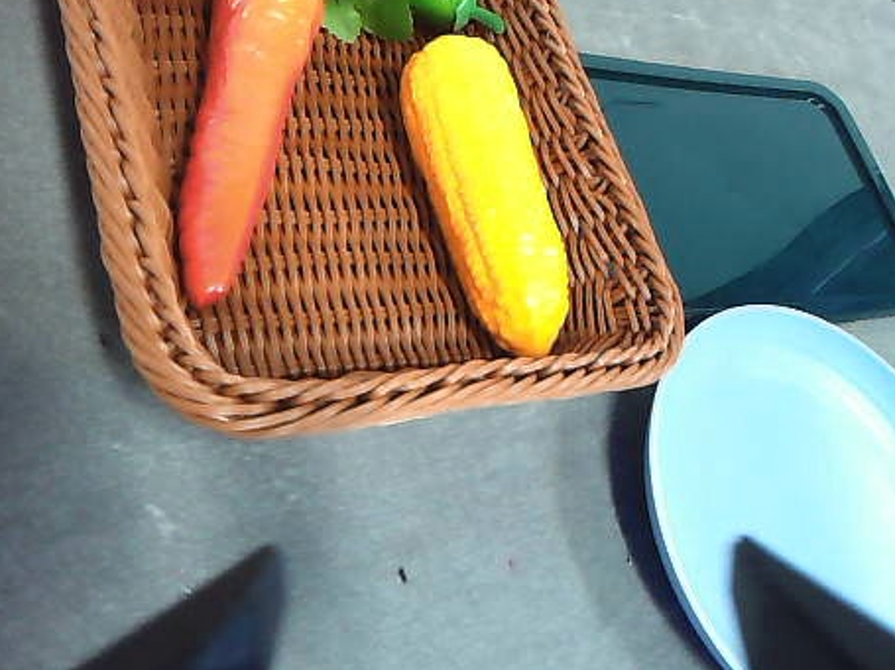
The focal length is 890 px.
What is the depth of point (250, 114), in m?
0.311
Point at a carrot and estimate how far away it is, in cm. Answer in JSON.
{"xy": [242, 103], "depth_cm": 31.1}
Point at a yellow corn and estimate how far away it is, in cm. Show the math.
Pixel: (486, 191)
Edges: (438, 214), (544, 178)
Apparent size = √((544 - 438)² + (214 - 178)²) = 112 px
Physical size ≈ 4.4 cm
Depth = focal length · physical size / apparent size = 890 · 4.4 / 112 = 35.0 cm
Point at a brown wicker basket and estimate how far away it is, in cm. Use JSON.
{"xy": [124, 254], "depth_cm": 24.2}
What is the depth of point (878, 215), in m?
0.557
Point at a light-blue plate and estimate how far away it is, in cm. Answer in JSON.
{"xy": [821, 478], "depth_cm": 42.8}
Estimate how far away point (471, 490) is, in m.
0.336
